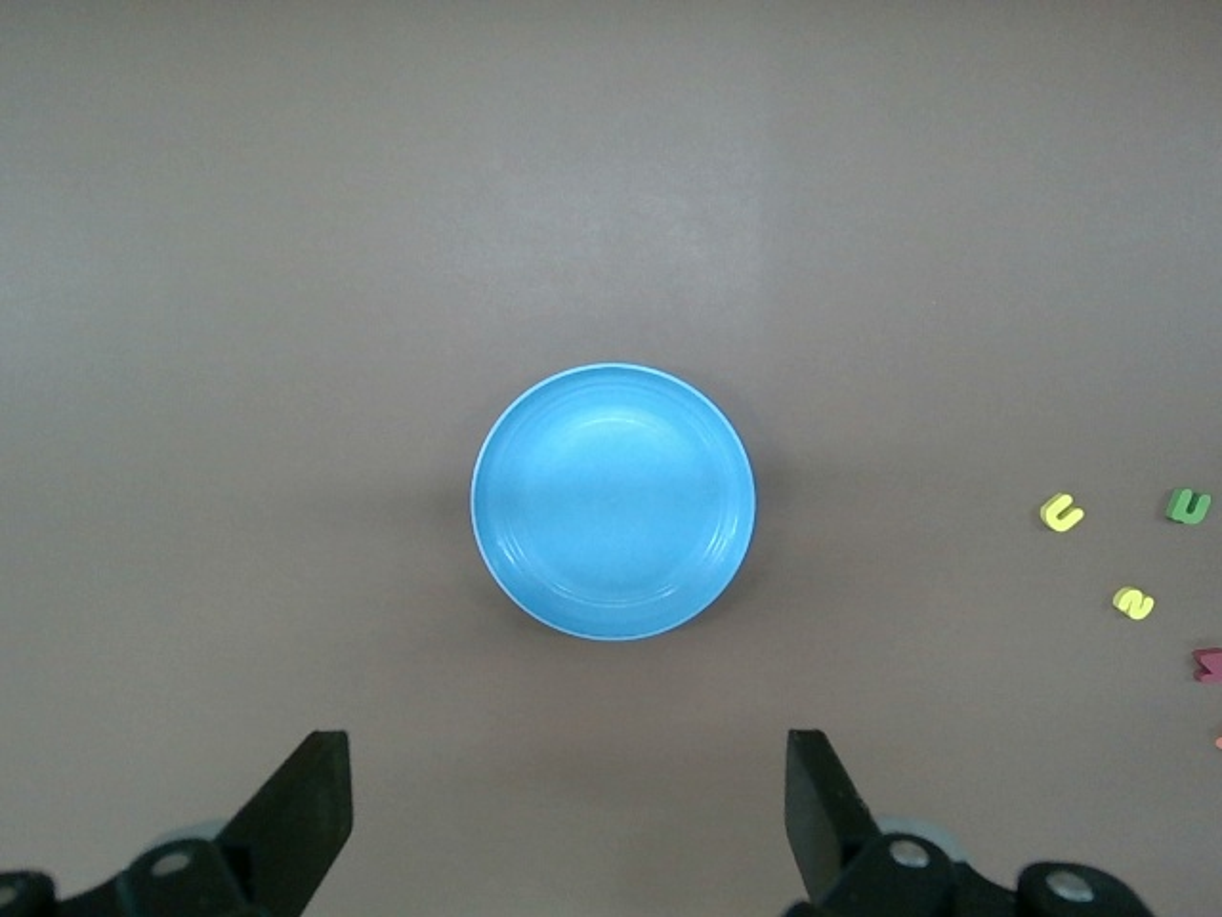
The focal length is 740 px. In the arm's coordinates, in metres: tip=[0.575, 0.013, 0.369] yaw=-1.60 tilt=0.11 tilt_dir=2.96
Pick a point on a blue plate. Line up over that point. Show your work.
Blue plate: pixel (613, 488)
Spot straight below the gripper: (611, 452)
Error right in the image ≈ 0.002 m
Error up in the image ≈ -0.025 m
Image right, in the arm's axes = (cos(yaw), sin(yaw)) = (cos(-1.60), sin(-1.60)) = (-0.029, -1.000)
Image up, in the arm's axes = (-sin(yaw), cos(yaw)) = (1.000, -0.029)
Move = error right · image right + error up · image up = 0.002 · (-0.029, -1.000) + (-0.025) · (1.000, -0.029) = (-0.025, -0.001) m
Target = tip + move = (0.575, 0.013) + (-0.025, -0.001) = (0.550, 0.012) m
Length of the move = √((-0.025)² + (-0.001)²) = 0.025 m
Lined up already (within 0.02 m)? 0.025 ≥ 0.02, so no
